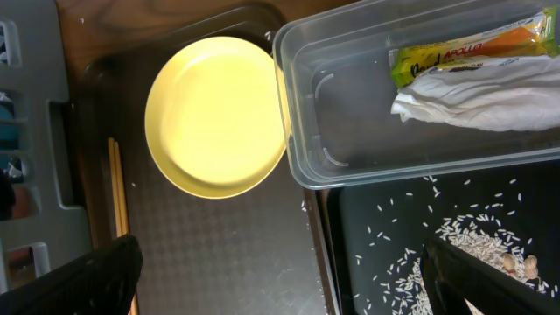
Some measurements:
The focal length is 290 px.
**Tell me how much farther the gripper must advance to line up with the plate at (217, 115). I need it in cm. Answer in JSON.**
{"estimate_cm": 26.3}

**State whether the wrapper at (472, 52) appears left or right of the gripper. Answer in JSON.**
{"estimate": "right"}

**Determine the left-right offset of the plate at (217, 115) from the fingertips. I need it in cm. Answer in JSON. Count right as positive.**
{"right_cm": -7.5}

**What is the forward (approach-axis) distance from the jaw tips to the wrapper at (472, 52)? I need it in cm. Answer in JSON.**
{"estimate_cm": 20.4}

